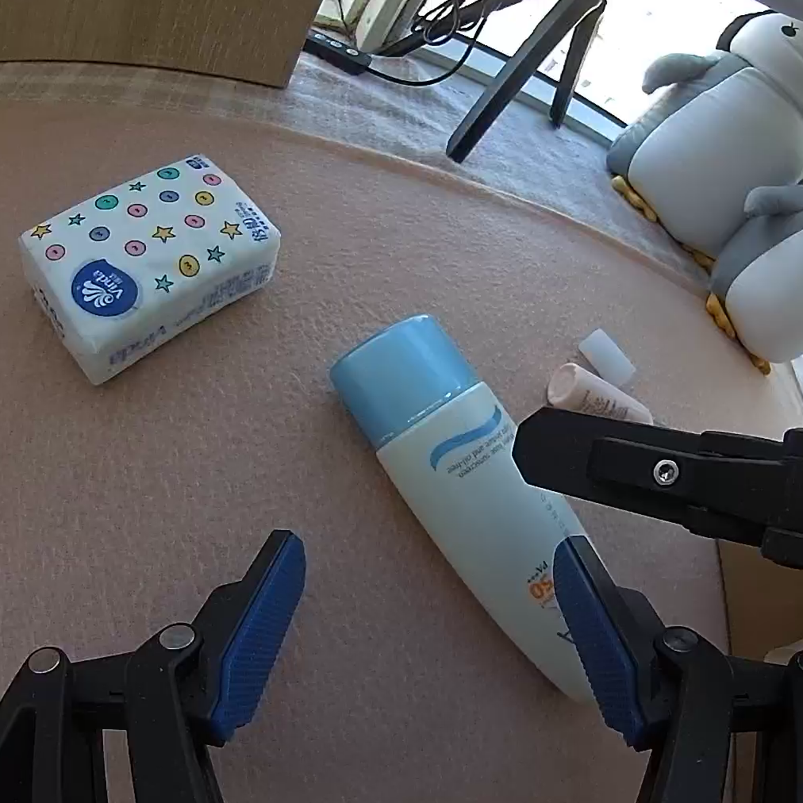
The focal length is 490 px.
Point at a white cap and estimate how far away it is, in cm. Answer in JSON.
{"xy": [596, 347], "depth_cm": 23.3}
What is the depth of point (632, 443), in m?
0.09
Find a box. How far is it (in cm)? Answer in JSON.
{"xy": [147, 257], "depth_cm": 11.9}
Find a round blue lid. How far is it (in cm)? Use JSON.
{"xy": [407, 368], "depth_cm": 14.6}
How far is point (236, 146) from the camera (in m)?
0.19
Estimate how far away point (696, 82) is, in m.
0.32
